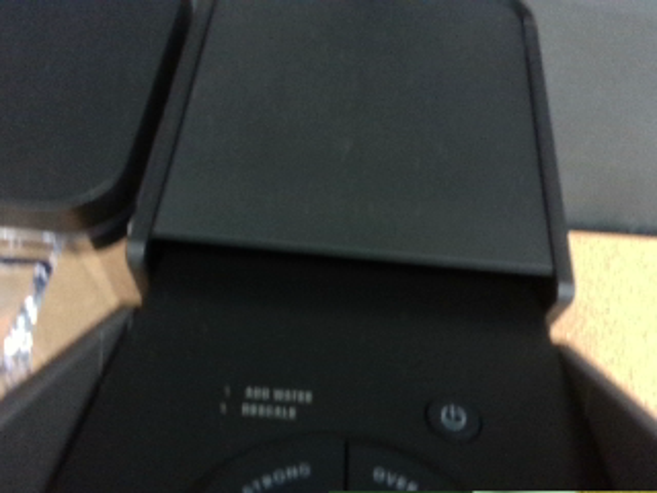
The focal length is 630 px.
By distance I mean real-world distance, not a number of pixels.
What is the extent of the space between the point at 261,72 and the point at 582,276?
0.41m

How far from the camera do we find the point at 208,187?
6.55 inches

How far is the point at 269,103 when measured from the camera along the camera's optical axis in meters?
0.18

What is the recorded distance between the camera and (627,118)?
1.579ft

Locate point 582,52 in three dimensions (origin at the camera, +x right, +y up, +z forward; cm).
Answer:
(16.8, 13.4, 43.9)

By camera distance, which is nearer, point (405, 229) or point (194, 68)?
point (405, 229)

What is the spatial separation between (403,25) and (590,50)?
280 millimetres

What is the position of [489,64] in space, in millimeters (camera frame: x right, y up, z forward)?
(48, 58, 203)

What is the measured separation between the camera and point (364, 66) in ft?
0.65

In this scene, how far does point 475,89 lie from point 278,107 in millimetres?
62

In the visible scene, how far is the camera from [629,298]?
51.2 cm

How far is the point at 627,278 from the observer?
1.714 feet

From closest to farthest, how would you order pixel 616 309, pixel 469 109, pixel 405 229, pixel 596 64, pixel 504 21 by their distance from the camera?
pixel 405 229, pixel 469 109, pixel 504 21, pixel 596 64, pixel 616 309

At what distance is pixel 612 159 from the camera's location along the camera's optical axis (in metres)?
0.51

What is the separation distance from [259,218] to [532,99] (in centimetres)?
9.5

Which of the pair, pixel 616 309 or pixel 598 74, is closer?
pixel 598 74

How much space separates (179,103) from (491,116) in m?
0.09

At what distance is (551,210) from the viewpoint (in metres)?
0.17

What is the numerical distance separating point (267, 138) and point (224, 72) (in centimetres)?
2.9

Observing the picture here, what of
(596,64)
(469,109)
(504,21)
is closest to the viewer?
(469,109)

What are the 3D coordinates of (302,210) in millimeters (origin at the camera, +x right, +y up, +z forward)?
(-9, 9, 165)

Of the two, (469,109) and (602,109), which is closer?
(469,109)

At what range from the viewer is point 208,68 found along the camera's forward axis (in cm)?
19.0
